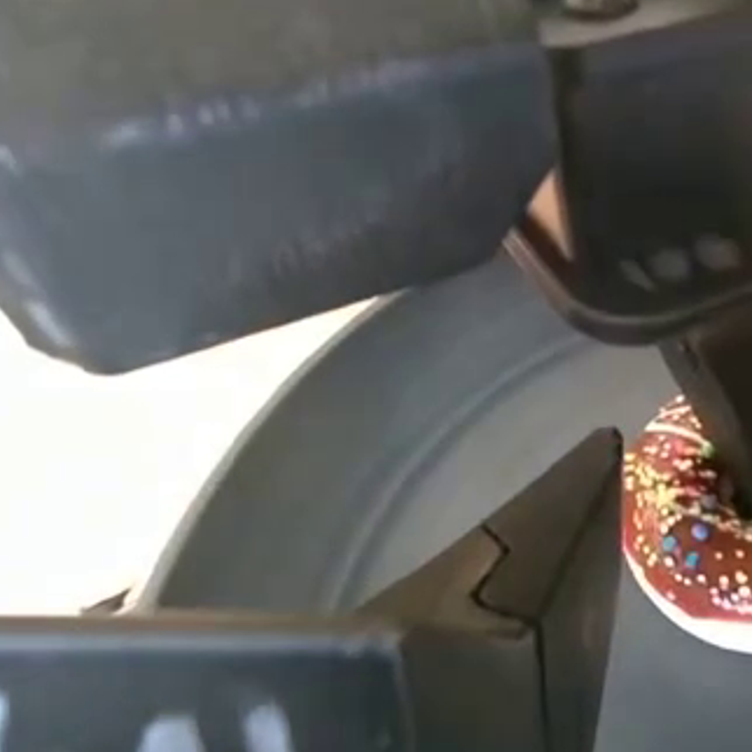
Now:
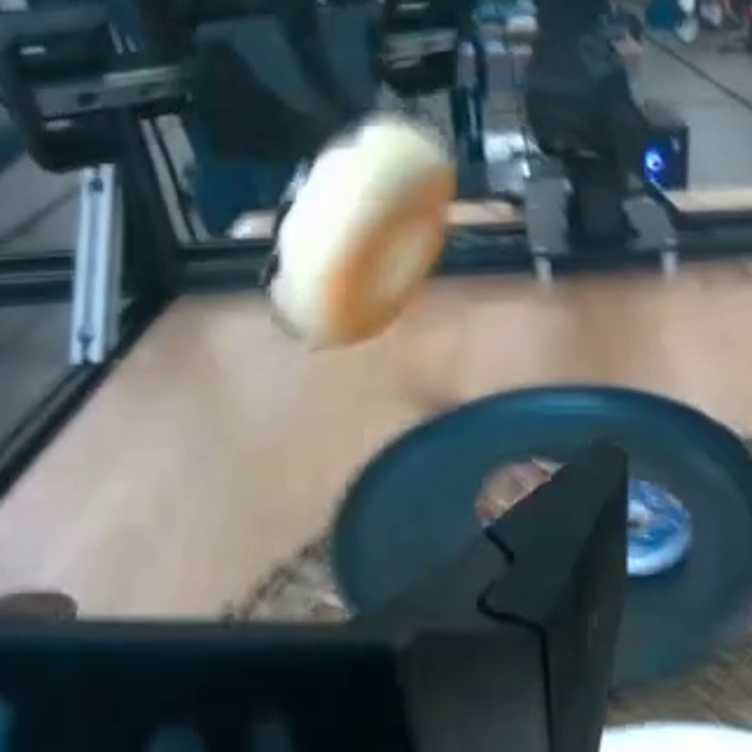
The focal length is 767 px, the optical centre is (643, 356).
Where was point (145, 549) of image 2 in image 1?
out of view
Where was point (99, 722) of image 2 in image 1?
on the gripper
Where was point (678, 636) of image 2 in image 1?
out of view
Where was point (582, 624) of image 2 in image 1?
on the gripper
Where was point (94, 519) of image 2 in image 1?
out of view
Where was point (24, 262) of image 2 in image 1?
out of view
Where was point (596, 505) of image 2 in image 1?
on the gripper
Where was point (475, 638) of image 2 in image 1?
on the gripper
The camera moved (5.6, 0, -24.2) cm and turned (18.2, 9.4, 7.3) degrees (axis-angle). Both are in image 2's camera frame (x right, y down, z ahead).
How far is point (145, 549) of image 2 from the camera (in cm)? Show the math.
Match in image 1: out of view, so can't triangulate
Estimated depth ≈ 36.0 cm
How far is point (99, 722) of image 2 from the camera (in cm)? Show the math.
Match in image 1: it moves with the camera, so can't triangulate
Estimated depth ≈ 3.6 cm
